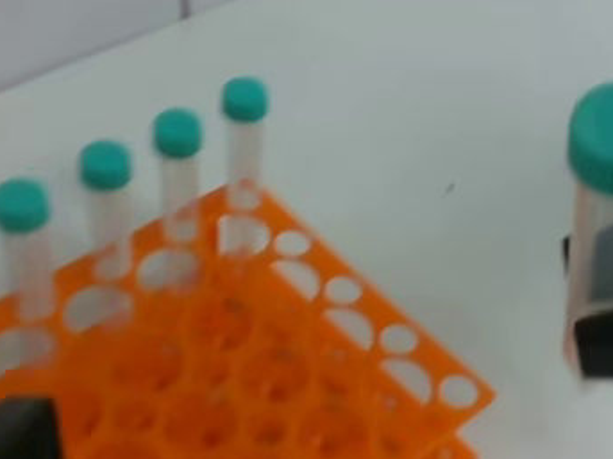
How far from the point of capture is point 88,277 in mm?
461

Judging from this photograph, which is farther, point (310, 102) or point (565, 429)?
point (310, 102)

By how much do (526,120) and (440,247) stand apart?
130 millimetres

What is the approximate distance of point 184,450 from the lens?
0.377 m

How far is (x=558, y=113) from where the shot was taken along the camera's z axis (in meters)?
0.645

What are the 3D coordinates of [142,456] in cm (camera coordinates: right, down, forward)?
(-5.5, 7.6, 37.3)

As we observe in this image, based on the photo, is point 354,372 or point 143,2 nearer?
point 354,372

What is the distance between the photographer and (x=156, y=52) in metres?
0.648

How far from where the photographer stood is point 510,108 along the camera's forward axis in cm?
64.6

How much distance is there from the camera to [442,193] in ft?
1.912

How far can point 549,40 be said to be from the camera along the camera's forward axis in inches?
27.71

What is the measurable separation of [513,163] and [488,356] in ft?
0.485

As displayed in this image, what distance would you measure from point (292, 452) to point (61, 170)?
0.251m

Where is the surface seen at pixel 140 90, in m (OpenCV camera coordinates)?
(-0.095, -0.080, 0.628)

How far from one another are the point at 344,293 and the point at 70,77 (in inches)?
9.05

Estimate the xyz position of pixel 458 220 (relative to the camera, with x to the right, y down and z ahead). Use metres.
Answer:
(0.080, -0.005, 0.567)

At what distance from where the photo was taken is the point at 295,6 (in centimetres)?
70.0

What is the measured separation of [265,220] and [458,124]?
7.56 inches

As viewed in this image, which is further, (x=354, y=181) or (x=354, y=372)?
(x=354, y=181)

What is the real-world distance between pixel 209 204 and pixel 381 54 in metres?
0.236

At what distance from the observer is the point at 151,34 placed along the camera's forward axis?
0.647 metres
